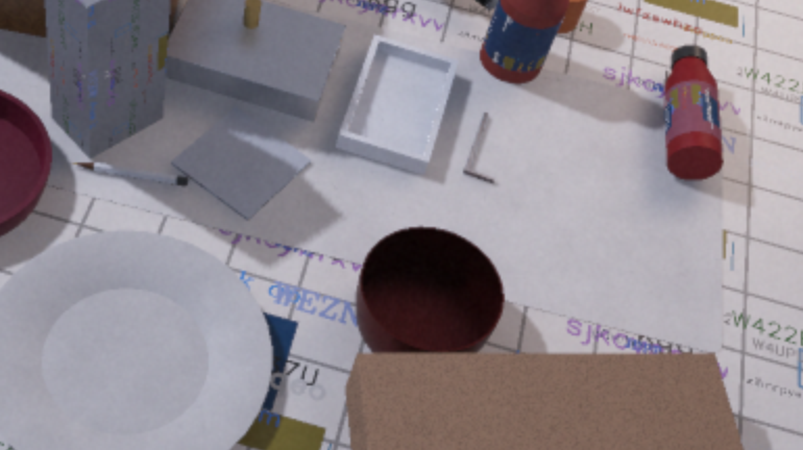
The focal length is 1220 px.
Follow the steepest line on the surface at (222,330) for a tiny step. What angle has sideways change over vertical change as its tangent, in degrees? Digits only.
71
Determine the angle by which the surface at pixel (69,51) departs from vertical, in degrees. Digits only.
0
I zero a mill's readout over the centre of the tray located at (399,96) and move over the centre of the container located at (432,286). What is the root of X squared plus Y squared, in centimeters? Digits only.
19
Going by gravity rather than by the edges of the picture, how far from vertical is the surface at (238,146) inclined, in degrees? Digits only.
90
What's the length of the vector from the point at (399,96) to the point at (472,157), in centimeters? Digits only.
8
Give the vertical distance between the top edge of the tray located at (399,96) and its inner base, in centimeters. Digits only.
1
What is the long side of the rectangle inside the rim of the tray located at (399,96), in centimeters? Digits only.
10
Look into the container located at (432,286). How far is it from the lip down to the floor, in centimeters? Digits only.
4
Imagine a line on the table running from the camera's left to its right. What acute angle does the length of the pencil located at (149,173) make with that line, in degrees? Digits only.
4
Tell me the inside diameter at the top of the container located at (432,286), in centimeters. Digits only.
10
